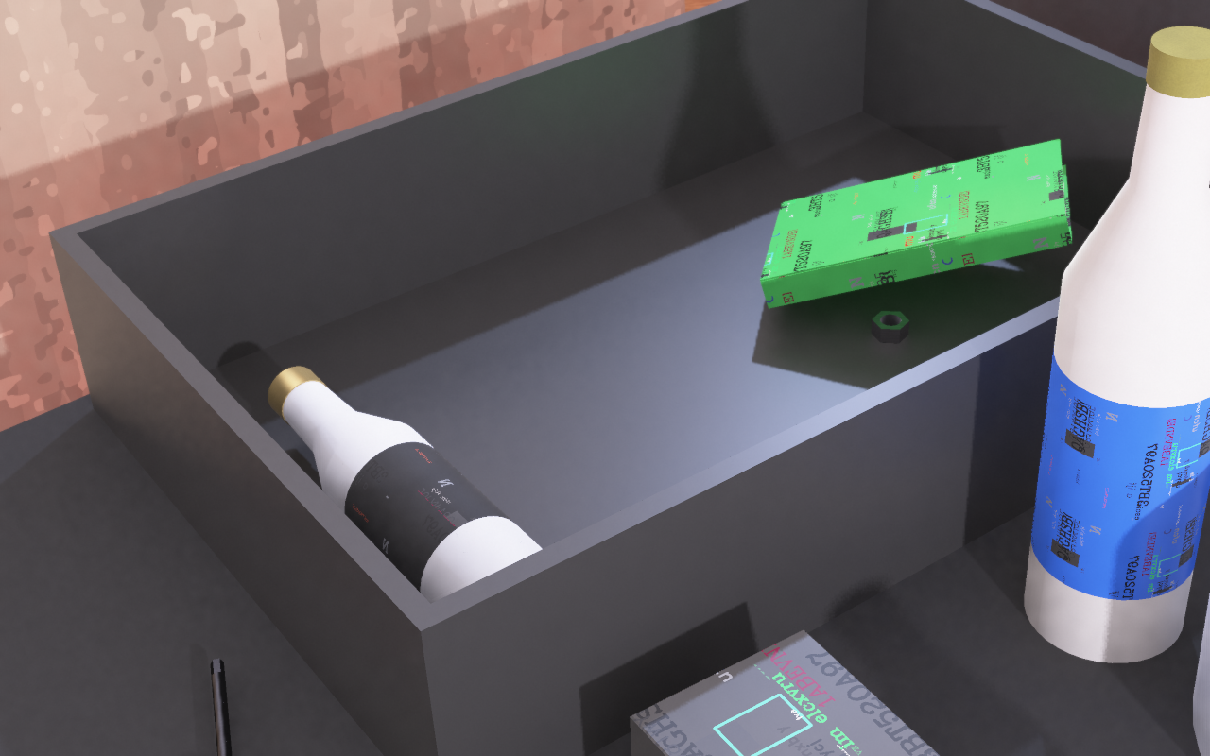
Question: Estimate the true distance between the book at 919,224 and the nut at 890,327. Measure in millimeters.
Answer: Approx. 64 mm.

Question: please estimate depth for the book at 919,224
Measure in millimeters.
Answer: Approx. 1080 mm.

Question: Next, the distance between the point at 524,493 and the bottle at 400,490. Measure in millimeters.
Answer: Approx. 103 mm.

Question: The bottle at 400,490 — depth (millimeters)?
Answer: Approx. 896 mm.

Question: Next, the distance between the point at 1111,180 and the point at 51,365. Measure in millimeters.
Answer: Approx. 724 mm.

Question: How far does the point at 524,493 lie from the point of view of this shot (millimeters)?
Answer: Approx. 981 mm.

